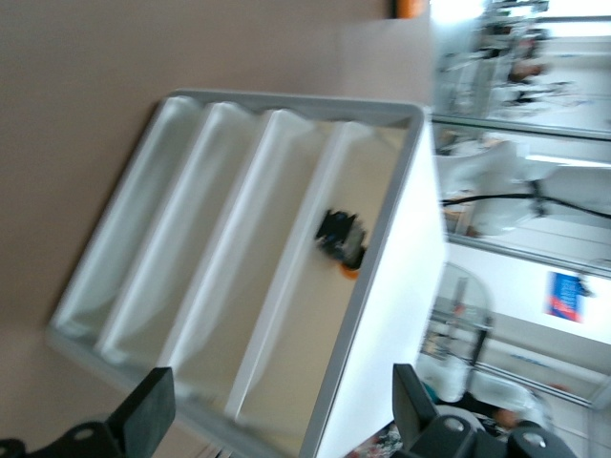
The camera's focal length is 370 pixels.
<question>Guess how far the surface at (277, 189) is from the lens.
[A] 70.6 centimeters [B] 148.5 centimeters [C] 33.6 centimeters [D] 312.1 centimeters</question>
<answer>C</answer>
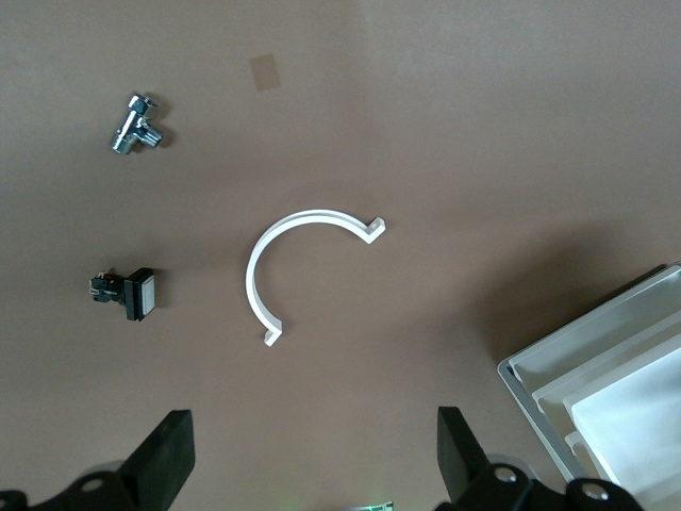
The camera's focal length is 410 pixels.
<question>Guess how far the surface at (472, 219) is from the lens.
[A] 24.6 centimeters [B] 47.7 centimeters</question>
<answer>B</answer>
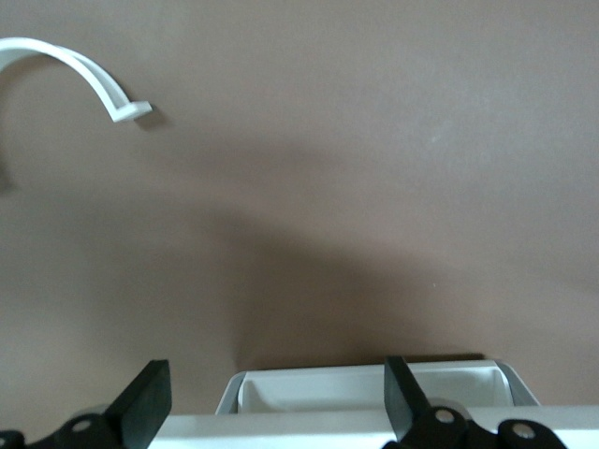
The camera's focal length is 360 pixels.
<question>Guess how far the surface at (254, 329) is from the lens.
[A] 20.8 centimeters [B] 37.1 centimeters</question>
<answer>B</answer>
